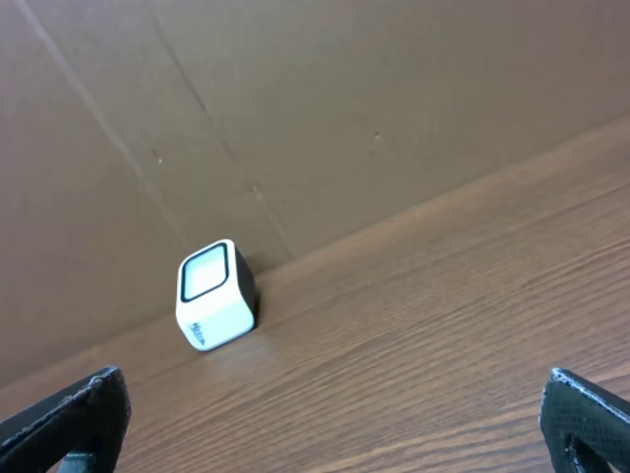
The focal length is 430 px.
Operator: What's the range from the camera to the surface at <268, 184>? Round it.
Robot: Approximately 25 in.
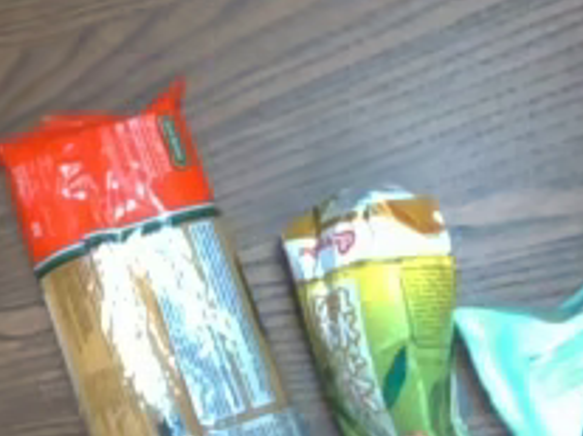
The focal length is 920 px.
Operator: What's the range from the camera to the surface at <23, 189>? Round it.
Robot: Approximately 15 in.
